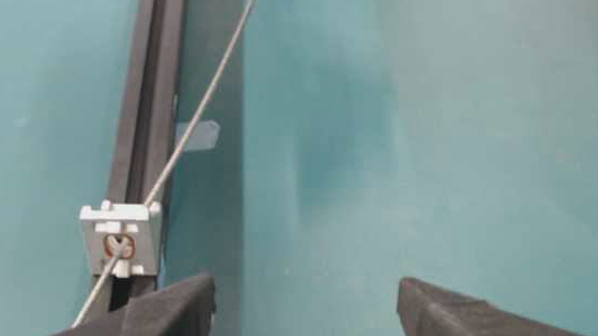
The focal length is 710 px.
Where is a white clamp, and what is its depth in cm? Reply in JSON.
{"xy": [114, 222], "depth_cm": 19.9}
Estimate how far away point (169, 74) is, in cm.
27.8
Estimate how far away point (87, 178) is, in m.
0.291
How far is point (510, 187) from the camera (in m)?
0.310
